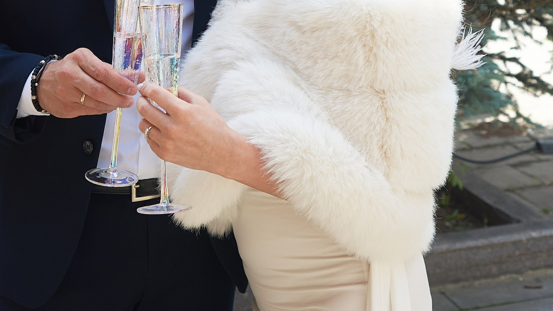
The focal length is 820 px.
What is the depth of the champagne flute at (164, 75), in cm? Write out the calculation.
Opposite edges: (162, 3), (162, 214)
Real size ≈ 26.3 cm
Size in the image = 214 - 3 = 211 px
Distance = focal length × real size / size in the image = 820 × 26.3 / 211 = 102.2 cm
